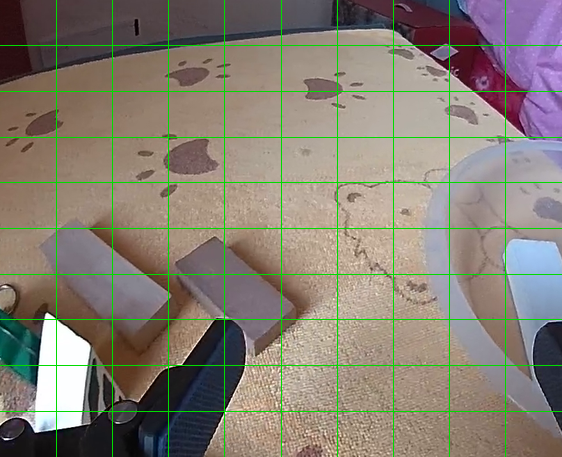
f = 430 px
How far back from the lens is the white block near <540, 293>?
The distance between the lens and the white block near <540, 293> is 18.3cm.

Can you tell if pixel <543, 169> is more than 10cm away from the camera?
yes

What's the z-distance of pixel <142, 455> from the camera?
By my estimate, pixel <142, 455> is 7.3cm from the camera.

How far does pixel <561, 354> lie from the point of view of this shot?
The camera sees pixel <561, 354> at a depth of 8.4cm.

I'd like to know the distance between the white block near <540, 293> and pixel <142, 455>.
Measured point to point, the white block near <540, 293> and pixel <142, 455> are 19.2cm apart.

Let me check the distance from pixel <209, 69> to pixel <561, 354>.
Measured in 3D, the distance from pixel <209, 69> to pixel <561, 354> is 39.1cm.

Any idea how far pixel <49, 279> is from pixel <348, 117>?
The direct distance between pixel <49, 279> and pixel <348, 117> works out to 24.9cm.

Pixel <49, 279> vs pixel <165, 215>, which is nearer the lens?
Out of pixel <49, 279> and pixel <165, 215>, closest to the camera is pixel <49, 279>.

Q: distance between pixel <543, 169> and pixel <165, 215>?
The direct distance between pixel <543, 169> and pixel <165, 215> works out to 26.6cm.

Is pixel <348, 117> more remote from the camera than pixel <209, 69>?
no

